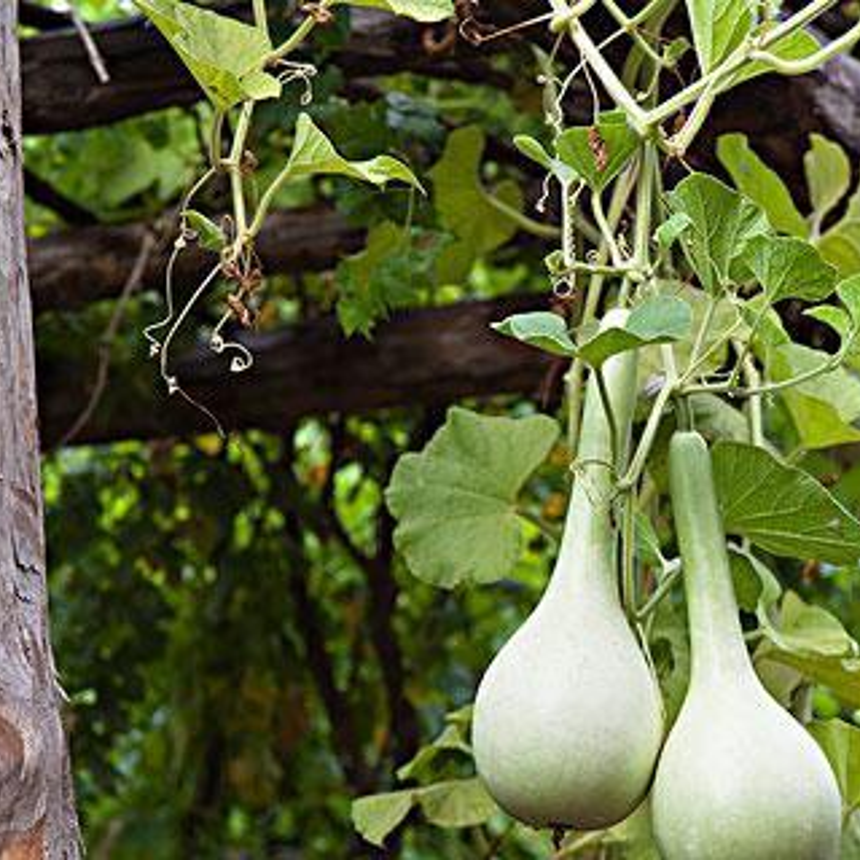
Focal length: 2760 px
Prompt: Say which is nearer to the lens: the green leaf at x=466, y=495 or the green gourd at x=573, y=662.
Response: The green gourd.

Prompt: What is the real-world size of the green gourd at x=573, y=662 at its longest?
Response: Approx. 1.0ft.

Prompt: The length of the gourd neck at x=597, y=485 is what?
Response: Approx. 0.5ft.

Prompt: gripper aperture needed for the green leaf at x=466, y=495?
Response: Approx. 0.3ft.

